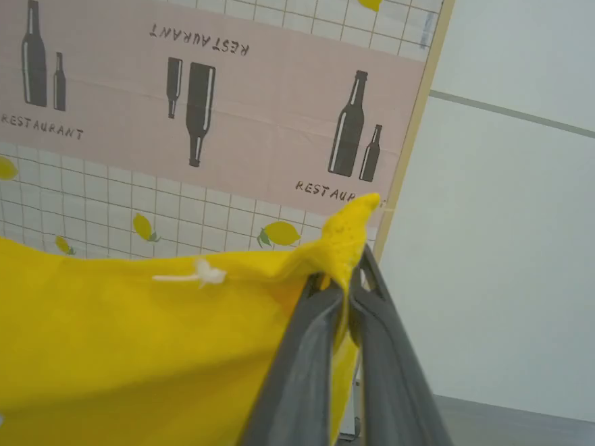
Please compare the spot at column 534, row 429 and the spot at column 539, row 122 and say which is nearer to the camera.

spot at column 539, row 122

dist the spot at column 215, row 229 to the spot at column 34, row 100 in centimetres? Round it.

41

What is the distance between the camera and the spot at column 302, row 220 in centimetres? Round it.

66

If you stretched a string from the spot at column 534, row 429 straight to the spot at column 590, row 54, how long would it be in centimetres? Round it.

109

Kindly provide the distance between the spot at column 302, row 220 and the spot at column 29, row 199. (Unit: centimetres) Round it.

58

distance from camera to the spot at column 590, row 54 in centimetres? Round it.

62

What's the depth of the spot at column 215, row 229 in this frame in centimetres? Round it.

70

